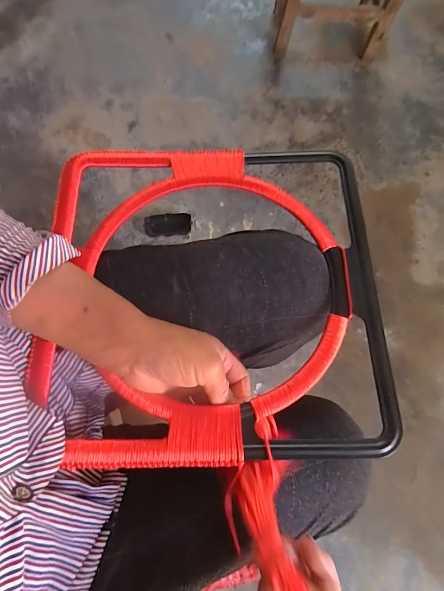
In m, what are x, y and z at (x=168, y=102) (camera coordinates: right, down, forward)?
(-0.138, -0.486, 0.862)

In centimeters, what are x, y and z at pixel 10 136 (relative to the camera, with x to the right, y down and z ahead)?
(-53.9, -40.2, 83.8)

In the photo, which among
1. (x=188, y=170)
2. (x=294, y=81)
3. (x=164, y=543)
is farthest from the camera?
(x=294, y=81)

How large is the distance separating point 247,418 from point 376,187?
78.5cm

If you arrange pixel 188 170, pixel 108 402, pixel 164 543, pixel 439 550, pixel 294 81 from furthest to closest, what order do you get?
pixel 294 81 → pixel 439 550 → pixel 108 402 → pixel 188 170 → pixel 164 543

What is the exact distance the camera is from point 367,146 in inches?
35.68

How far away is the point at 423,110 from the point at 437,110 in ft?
0.123

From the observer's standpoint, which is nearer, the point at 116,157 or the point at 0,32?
the point at 116,157

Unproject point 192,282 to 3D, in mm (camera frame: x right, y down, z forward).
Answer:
(-29, -12, 325)

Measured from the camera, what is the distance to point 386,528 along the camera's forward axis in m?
0.649

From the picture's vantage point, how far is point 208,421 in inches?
11.49

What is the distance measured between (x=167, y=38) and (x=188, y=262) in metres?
0.993

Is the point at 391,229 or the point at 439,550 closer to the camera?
the point at 439,550

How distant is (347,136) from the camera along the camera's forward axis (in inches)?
35.09

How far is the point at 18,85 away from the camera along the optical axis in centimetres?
91.5

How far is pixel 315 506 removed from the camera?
32.3 cm

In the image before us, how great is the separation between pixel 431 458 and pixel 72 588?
70.7 centimetres

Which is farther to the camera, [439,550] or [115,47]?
[115,47]

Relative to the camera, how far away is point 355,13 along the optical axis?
0.889 metres

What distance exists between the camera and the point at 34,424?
10.13 inches

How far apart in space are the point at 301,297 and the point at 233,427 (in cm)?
13.7

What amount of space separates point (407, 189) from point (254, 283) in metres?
0.747

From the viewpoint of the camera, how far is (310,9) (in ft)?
2.874
